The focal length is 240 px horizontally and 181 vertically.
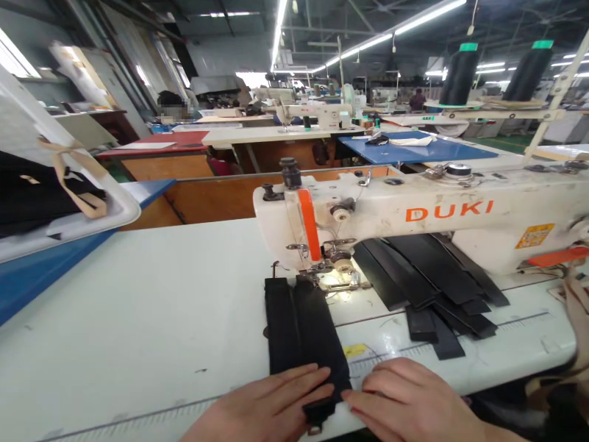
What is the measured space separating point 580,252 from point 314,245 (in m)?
0.41

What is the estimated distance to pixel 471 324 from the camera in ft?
0.79

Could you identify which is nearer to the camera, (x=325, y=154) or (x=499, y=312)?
(x=499, y=312)

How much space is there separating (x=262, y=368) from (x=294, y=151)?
201.5cm

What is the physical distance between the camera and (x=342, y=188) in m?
0.24

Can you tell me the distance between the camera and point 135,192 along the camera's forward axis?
68.43 inches

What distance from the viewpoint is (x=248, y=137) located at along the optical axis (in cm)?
178.3

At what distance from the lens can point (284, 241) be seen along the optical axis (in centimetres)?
25.4

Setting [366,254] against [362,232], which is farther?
[366,254]

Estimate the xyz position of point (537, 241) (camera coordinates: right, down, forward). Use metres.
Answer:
(0.342, 0.037, 0.260)

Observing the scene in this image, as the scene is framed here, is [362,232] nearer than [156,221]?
Yes

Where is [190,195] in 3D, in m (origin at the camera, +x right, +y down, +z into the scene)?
(-0.409, -0.137, 1.145)

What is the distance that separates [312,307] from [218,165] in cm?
159.7

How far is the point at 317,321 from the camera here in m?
0.31

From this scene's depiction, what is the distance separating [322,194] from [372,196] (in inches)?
1.96

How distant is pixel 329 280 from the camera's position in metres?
0.38

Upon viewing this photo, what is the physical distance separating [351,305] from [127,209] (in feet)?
1.85

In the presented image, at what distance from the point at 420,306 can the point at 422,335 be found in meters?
0.05

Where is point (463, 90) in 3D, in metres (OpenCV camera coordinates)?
(0.338, -0.357, 0.424)

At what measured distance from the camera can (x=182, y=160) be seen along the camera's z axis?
67.34 inches

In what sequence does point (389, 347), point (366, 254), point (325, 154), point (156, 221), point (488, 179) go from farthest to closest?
point (325, 154), point (156, 221), point (366, 254), point (389, 347), point (488, 179)

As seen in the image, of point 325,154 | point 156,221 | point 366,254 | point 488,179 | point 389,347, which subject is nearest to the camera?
point 488,179

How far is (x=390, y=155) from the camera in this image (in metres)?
1.26
